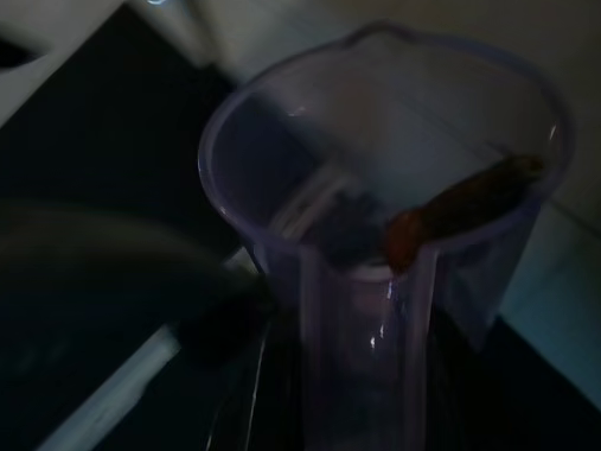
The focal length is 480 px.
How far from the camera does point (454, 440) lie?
7.1 cm

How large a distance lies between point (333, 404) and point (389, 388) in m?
0.01

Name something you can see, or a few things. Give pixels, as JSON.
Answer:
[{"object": "jug", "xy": [384, 214]}]

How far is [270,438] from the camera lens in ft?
0.22

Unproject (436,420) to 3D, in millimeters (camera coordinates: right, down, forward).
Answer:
(22, 31, 74)

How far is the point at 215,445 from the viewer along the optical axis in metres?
0.07

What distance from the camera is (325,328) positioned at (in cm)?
9.5

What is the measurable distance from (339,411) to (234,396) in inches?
1.17

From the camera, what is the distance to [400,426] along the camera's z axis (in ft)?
0.31

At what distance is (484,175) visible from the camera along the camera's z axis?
156mm

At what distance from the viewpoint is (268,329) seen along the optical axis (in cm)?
8.9

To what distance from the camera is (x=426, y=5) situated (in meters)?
0.88

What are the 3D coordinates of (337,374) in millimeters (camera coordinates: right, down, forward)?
(7, 29, 94)
